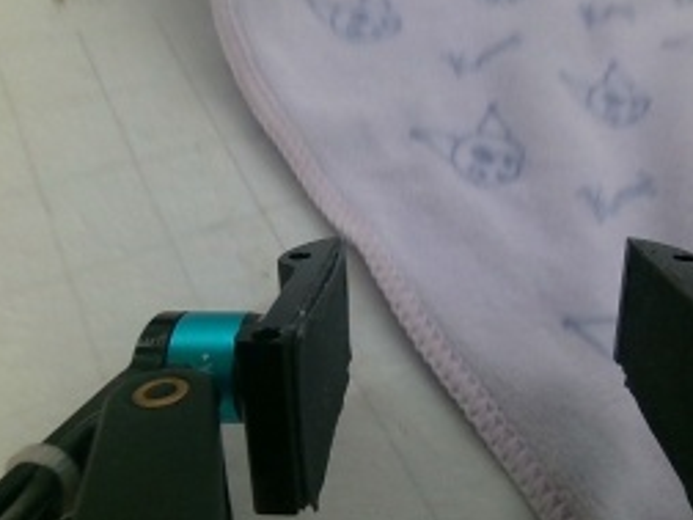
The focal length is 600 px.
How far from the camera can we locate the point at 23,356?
112mm

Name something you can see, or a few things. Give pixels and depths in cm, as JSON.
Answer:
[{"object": "stitched hem", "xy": [438, 345], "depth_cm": 10.9}]

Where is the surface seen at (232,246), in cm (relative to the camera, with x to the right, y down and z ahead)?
(-2.3, -0.3, 13.0)

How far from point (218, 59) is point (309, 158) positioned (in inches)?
1.88

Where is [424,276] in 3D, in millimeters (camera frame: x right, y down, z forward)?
(15, 3, 109)

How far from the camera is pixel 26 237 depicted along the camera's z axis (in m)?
0.127

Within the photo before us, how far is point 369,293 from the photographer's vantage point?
113 mm

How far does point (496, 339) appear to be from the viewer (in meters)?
0.100

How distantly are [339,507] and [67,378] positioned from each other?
0.052m

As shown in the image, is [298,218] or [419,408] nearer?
[419,408]

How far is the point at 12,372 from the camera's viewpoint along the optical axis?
11.1cm

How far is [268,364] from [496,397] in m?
0.057

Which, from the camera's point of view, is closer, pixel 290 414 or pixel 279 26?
pixel 290 414

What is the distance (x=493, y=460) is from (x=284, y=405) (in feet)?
0.179

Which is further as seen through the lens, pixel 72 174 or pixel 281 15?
pixel 281 15

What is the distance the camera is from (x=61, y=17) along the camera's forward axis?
167 millimetres

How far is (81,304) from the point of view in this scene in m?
0.119

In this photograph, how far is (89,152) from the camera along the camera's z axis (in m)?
0.141
